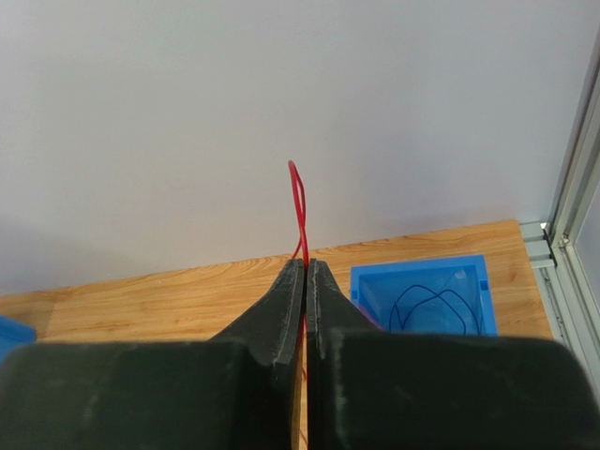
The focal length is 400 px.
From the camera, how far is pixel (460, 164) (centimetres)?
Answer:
48.2 cm
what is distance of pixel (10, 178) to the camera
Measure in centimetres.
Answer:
53.0 cm
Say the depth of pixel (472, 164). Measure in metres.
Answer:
0.482 m
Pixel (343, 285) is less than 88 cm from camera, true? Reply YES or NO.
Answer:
YES
